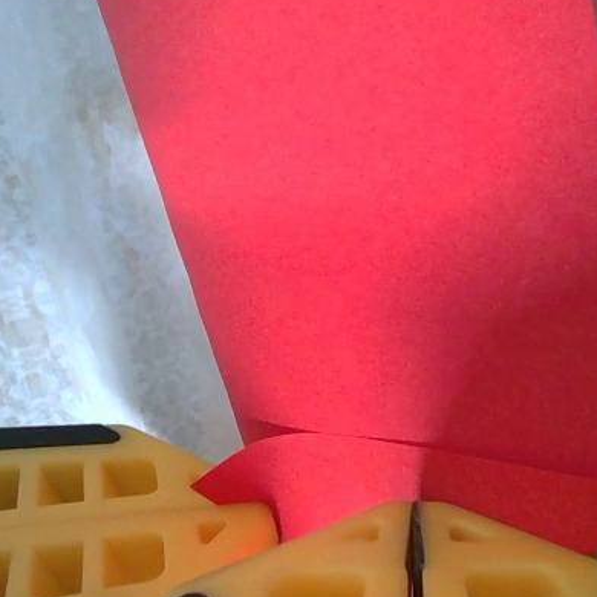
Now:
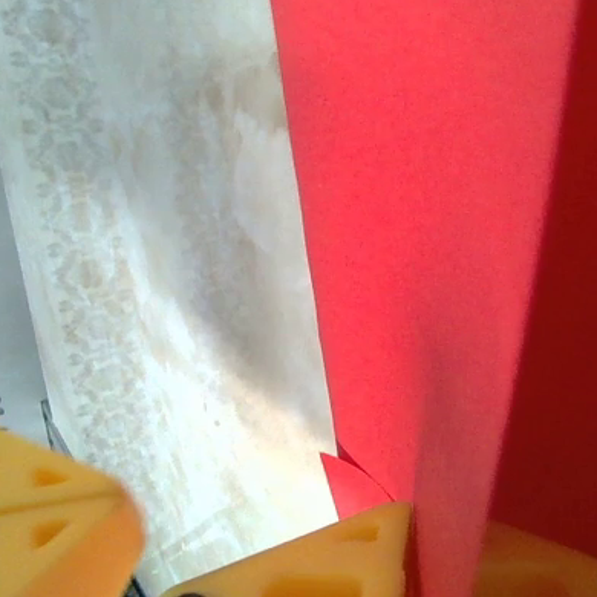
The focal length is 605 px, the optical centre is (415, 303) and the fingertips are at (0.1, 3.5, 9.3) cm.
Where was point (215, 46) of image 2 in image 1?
[76, 66]
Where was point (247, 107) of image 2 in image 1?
[110, 120]
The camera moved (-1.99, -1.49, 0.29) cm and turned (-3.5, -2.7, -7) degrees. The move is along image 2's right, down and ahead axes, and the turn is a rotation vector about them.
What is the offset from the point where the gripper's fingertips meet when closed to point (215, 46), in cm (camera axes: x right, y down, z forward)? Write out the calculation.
In image 1: (76, 66)
Lens distortion: small
With the camera's turn undone = (76, 66) rotated by (3.5, 2.7, 7) degrees = (137, -10)
Shift in x = 137 - 215 = -78 px
Pixels from centre = 137 - 415 = -278 px
Depth = (focal length * move right - pixels from centre * move ahead) / shift = (605 * (-1.99) - (-278) * 0.29) / (-78) = (-1203.95 - (-80.62)) / (-78) = -1123.33 / (-78) = 14.4 cm
Right of the camera = (x - centre x) * depth / focal length = (215 - 415) * 14.4 / 605 = -4.8 cm
Down from the camera = (y - centre y) * depth / focal length = (46 - 303) * 14.4 / 605 = -6.1 cm
From the fingertips = (right, down, depth) - fingertips = (-4.8, -6.1, 14.4) - (0.1, 3.5, 9.3) = (-4.9, -9.6, 5.1) cm
If I closed now, would that point be between the fingertips? no
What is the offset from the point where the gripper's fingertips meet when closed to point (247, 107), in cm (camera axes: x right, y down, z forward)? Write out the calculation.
In image 1: (110, 120)
Lens distortion: small
With the camera's turn undone = (110, 120) rotated by (3.5, 2.7, 7) degrees = (165, 49)
Shift in x = 165 - 247 = -82 px
Pixels from centre = 165 - 415 = -250 px
Depth = (focal length * move right - pixels from centre * move ahead) / shift = (605 * (-1.99) - (-250) * 0.29) / (-82) = (-1203.95 - (-72.5)) / (-82) = -1131.45 / (-82) = 13.8 cm
Right of the camera = (x - centre x) * depth / focal length = (247 - 415) * 13.8 / 605 = -3.8 cm
Down from the camera = (y - centre y) * depth / focal length = (107 - 303) * 13.8 / 605 = -4.5 cm
From the fingertips = (right, down, depth) - fingertips = (-3.8, -4.5, 13.8) - (0.1, 3.5, 9.3) = (-3.9, -8.0, 4.5) cm
If I closed now, would that point be between the fingertips? no
